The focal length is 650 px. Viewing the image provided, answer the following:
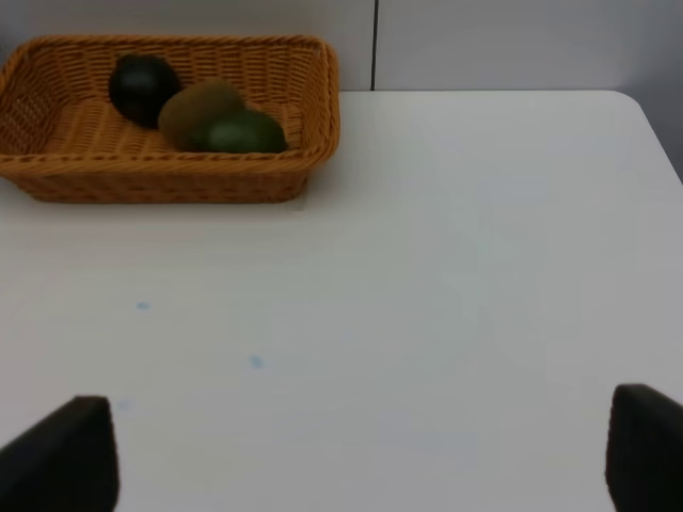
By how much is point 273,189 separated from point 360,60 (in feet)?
0.67

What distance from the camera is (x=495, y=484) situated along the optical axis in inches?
15.44

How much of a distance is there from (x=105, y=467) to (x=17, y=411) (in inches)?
13.93

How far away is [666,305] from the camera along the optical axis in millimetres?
490

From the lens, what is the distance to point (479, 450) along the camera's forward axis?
0.41m

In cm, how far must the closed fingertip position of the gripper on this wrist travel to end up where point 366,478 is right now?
29.1

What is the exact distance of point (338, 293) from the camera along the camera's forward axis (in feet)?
1.61

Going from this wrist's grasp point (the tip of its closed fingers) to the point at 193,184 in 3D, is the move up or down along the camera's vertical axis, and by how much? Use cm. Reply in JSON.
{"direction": "up", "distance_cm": 9.0}

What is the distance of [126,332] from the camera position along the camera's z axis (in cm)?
46.4

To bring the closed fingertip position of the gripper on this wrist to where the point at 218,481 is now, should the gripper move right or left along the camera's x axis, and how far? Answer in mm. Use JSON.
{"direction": "left", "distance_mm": 77}

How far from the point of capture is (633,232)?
21.41 inches

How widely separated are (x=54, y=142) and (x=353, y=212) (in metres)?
0.29

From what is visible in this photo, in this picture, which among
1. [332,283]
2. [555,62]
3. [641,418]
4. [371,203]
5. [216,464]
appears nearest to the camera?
[641,418]

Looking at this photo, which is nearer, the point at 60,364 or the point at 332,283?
the point at 60,364

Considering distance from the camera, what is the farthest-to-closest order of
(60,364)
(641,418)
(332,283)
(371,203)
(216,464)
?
(371,203), (332,283), (60,364), (216,464), (641,418)

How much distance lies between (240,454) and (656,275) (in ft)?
1.13

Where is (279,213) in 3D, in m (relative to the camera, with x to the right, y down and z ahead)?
(-0.055, -0.038, 0.552)

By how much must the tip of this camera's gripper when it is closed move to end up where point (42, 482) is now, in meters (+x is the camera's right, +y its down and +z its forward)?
(-0.045, 0.002, -0.027)

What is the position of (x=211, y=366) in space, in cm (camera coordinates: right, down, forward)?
(-9.0, 7.4, 44.6)

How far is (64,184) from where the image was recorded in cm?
51.7

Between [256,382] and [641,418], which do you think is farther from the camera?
[256,382]

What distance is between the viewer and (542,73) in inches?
26.57

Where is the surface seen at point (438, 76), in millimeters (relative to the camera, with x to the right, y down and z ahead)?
(97, -189, 676)

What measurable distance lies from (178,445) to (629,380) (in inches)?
11.80

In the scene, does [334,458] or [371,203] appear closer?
[334,458]

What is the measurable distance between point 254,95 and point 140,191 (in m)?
0.18

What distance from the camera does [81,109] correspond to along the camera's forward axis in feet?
2.09
